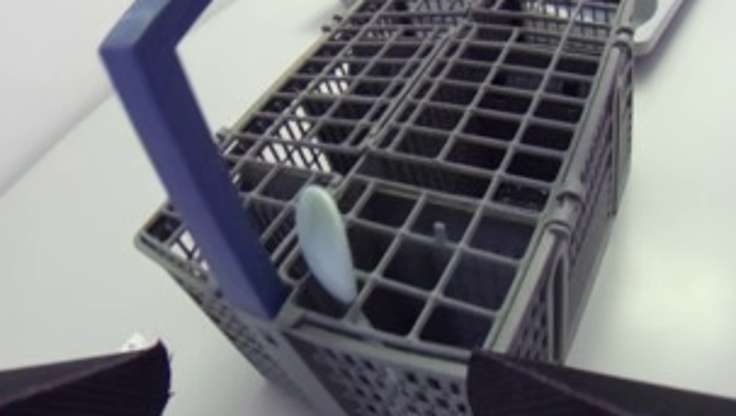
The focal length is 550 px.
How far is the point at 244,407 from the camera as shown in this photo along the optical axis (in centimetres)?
27.4

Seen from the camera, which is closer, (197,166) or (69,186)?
(197,166)

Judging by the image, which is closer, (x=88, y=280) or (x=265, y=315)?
(x=265, y=315)

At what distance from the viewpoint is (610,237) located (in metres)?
0.28

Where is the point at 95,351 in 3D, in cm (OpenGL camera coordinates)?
(-18.3, -9.7, -33.2)

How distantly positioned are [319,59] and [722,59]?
32.2 cm

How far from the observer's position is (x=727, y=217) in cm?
26.4

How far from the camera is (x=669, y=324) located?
236 millimetres

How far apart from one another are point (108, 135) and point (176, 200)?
0.48 meters

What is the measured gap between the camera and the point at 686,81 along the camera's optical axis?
1.140 feet

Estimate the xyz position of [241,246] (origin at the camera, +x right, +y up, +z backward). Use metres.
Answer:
(-0.034, -0.010, -0.146)

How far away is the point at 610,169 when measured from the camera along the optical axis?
23.6cm

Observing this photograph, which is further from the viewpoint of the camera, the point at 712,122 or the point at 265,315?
the point at 712,122

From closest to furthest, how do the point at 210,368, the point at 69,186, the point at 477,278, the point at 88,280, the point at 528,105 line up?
1. the point at 477,278
2. the point at 528,105
3. the point at 210,368
4. the point at 88,280
5. the point at 69,186

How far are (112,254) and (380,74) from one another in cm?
28.0

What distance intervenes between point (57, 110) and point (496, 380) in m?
0.66

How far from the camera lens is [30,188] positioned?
530 mm

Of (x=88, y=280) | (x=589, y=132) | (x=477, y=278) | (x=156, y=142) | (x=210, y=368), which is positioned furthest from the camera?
(x=88, y=280)

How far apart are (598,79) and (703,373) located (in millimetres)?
143

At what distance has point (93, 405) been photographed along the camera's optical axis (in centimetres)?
7.0

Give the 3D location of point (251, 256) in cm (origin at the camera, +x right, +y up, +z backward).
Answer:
(-3.2, -1.3, -15.0)

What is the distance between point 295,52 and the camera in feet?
1.78

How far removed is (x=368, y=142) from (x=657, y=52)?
0.31m
